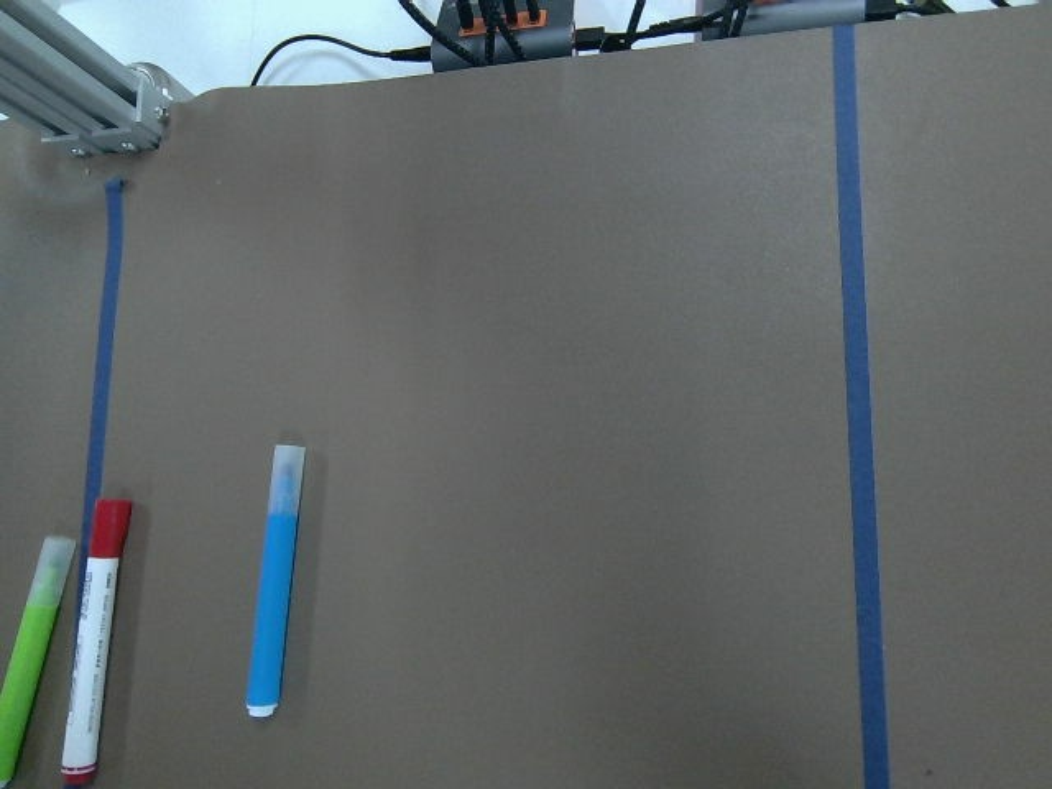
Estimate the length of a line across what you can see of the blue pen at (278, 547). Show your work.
Real size ≈ 13.3 cm
Opposite edges: (260, 718), (290, 447)
Size in pixels = √((290 − 260)² + (718 − 447)²) = 273 px
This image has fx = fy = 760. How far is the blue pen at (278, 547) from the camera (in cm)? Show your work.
Depth = focal length × real size ÷ size in pixels = 760 × 13.3 ÷ 273 = 37.0 cm
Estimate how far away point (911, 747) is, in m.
0.32
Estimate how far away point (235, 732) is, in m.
0.38
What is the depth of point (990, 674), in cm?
31.8
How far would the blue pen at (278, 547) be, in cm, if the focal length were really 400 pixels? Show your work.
Depth = focal length × real size ÷ size in pixels = 400 × 13.3 ÷ 273 = 19.5 cm
